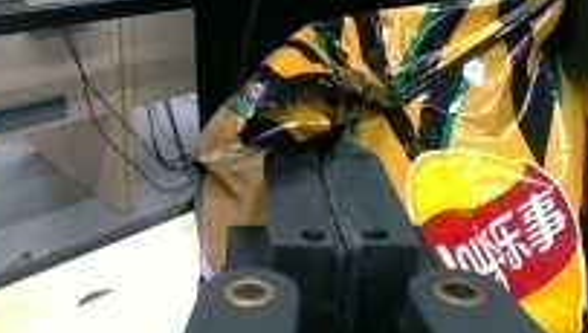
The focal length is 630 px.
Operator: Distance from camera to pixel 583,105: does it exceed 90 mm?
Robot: yes
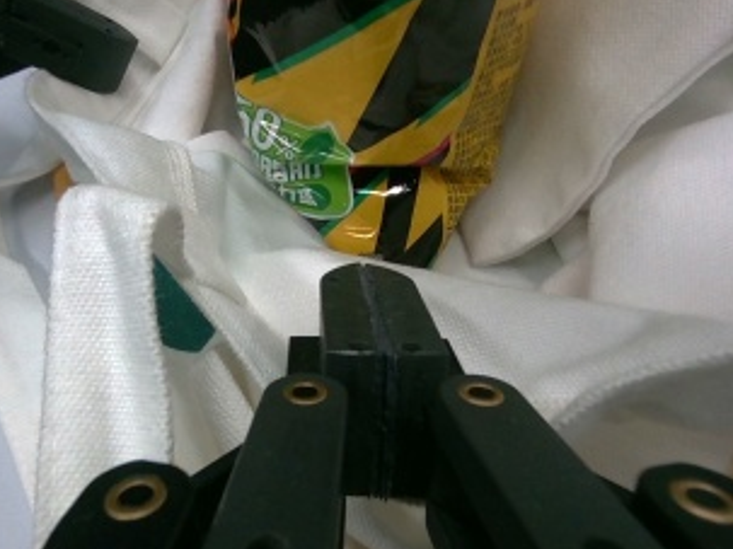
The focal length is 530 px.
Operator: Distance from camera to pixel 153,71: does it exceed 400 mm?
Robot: no
